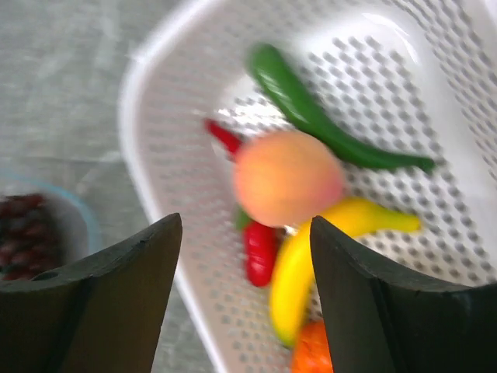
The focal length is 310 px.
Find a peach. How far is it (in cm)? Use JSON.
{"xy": [289, 176], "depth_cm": 20.0}
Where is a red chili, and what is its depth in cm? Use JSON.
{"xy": [259, 237], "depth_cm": 26.3}
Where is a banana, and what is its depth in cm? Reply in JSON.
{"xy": [358, 217], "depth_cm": 22.9}
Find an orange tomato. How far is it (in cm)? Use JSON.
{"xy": [311, 351], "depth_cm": 23.9}
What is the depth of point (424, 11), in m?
0.188
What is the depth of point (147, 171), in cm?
23.7
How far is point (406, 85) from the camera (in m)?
0.222
